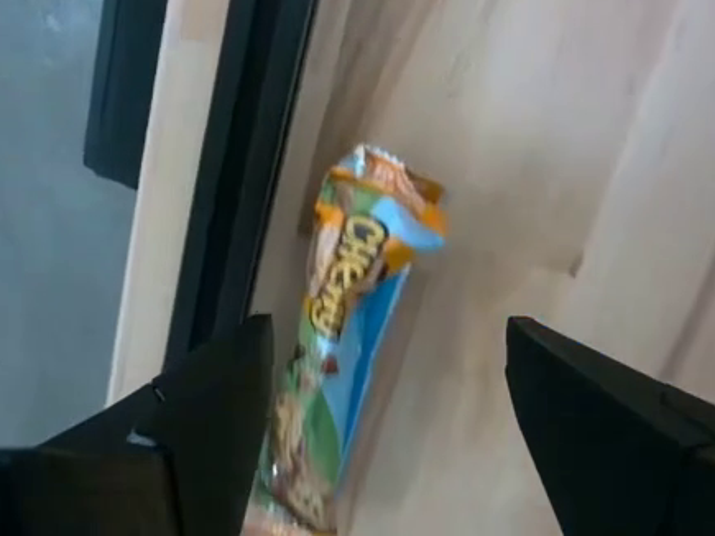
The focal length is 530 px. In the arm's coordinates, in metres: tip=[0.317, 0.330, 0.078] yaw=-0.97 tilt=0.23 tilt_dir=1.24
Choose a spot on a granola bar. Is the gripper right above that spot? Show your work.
Granola bar: pixel (345, 323)
Spot straight below the gripper: (399, 280)
Error right in the image ≈ -0.014 m
Error up in the image ≈ -0.008 m
Image right, in the arm's axes = (cos(yaw), sin(yaw)) = (cos(-0.97), sin(-0.97)) = (0.565, -0.825)
Image up, in the arm's axes = (-sin(yaw), cos(yaw)) = (0.825, 0.565)
Move = error right · image right + error up · image up = -0.014 · (0.565, -0.825) + (-0.008) · (0.825, 0.565) = (-0.015, 0.007) m
Target = tip + move = (0.317, 0.330) + (-0.015, 0.007) = (0.302, 0.337) m
Distance to move = √((-0.015)² + 0.007²) = 0.017 m
Lined up (within 0.02 m)? 0.017 < 0.02, so yes
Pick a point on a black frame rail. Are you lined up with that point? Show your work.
Black frame rail: pixel (242, 140)
Spot straight below the gripper: (399, 280)
Error right in the image ≈ -0.042 m
Error up in the image ≈ 0.041 m
Image right, in the arm's axes = (cos(yaw), sin(yaw)) = (cos(-0.97), sin(-0.97)) = (0.565, -0.825)
Image up, in the arm's axes = (-sin(yaw), cos(yaw)) = (0.825, 0.565)
Move = error right · image right + error up · image up = -0.042 · (0.565, -0.825) + 0.041 · (0.825, 0.565) = (0.010, 0.058) m
Target = tip + move = (0.317, 0.330) + (0.010, 0.058) = (0.327, 0.388) m
Distance to move = √(0.010² + 0.058²) = 0.059 m
Lined up (within 0.02 m)? 0.059 ≥ 0.02, so no
